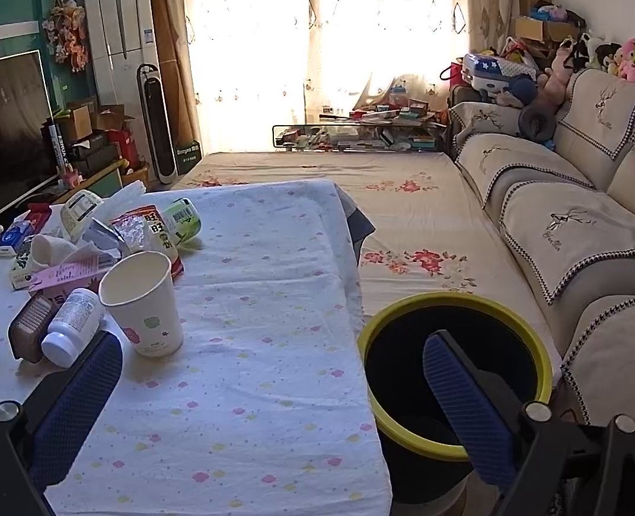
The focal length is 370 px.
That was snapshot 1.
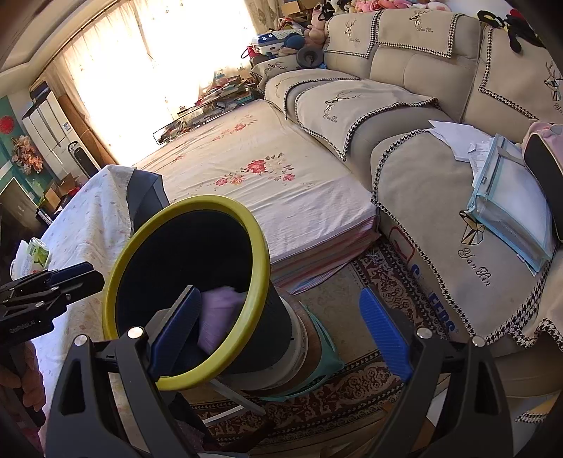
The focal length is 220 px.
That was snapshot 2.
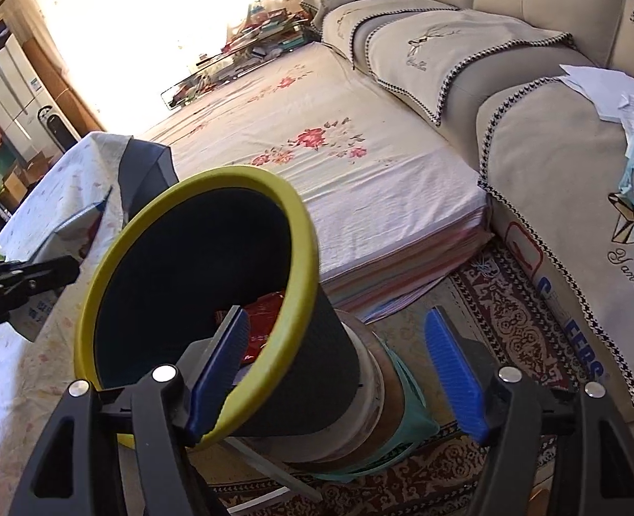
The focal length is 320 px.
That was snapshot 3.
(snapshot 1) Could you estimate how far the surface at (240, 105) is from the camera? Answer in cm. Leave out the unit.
279
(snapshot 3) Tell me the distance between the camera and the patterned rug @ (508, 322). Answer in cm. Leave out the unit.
70
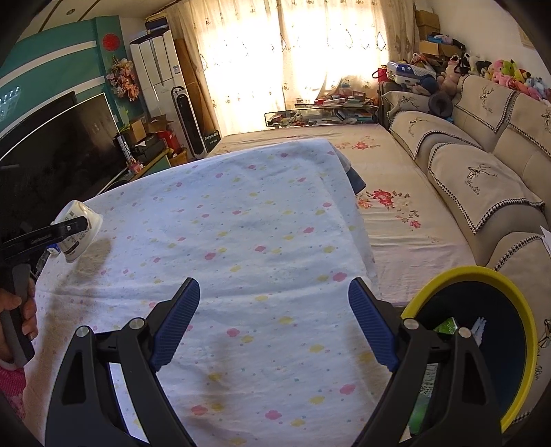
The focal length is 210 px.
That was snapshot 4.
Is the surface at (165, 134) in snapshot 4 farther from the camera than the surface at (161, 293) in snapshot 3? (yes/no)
Yes
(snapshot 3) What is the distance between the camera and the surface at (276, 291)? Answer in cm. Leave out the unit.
37
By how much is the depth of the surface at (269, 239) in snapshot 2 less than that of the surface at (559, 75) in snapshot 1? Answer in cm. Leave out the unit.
89
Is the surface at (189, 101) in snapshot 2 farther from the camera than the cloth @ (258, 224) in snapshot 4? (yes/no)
Yes
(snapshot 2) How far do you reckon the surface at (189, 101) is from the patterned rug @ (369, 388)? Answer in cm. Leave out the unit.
305
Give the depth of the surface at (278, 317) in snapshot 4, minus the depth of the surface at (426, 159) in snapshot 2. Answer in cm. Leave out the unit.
-33
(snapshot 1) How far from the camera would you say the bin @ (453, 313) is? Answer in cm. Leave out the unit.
46
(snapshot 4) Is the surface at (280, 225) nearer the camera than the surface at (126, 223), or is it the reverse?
surface at (280, 225)
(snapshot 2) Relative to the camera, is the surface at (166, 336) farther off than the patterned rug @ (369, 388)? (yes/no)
No
